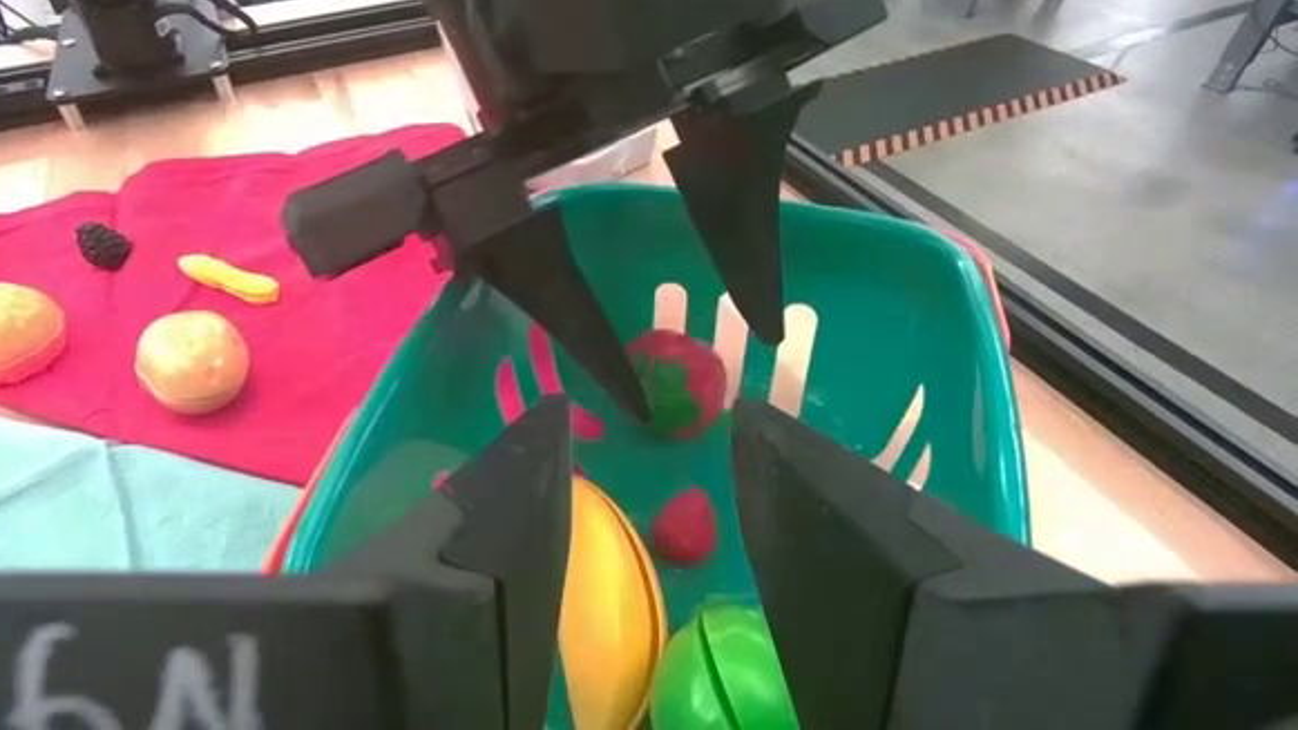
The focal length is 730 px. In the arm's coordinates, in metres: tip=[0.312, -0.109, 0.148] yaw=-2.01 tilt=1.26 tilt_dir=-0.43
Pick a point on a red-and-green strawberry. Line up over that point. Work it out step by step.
Red-and-green strawberry: at (675, 380)
Going straight down, the gripper lands: below the image
Offset right in the image ≈ 0.023 m
Offset up in the image ≈ 0.137 m
Image right, in the arm's axes = (cos(yaw), sin(yaw)) = (cos(-2.01), sin(-2.01)) = (-0.425, -0.905)
Image up, in the arm's axes = (-sin(yaw), cos(yaw)) = (0.905, -0.425)
Move = offset right × image right + offset up × image up = 0.023 × (-0.425, -0.905) + 0.137 × (0.905, -0.425) = (0.114, -0.079) m
Goal = tip + move = (0.312, -0.109) + (0.114, -0.079) = (0.426, -0.188) m
Distance to move = √(0.114² + (-0.079)²) = 0.139 m
Lined up to begin with (within 0.02 m)? 0.139 ≥ 0.02, so no
